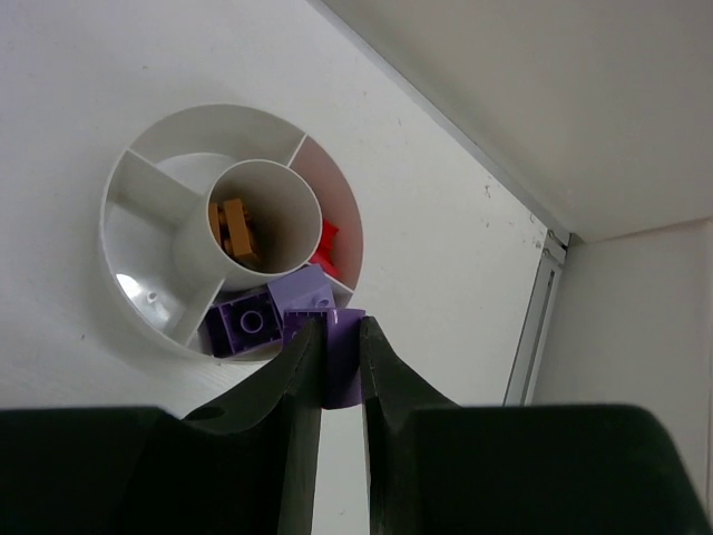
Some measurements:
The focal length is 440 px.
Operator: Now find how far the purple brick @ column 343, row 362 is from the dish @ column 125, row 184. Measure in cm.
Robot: roughly 17.8 cm
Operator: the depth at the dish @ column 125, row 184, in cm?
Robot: 24.1 cm.
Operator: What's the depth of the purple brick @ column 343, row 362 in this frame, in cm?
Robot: It's 13.9 cm away.
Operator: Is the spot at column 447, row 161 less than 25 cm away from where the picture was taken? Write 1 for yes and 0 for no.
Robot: 0
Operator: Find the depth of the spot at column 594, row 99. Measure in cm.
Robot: Around 42.9 cm.
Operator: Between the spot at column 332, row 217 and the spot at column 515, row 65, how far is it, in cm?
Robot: Close to 27.1 cm.
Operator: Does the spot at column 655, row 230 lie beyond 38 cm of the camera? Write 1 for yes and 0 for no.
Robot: 1
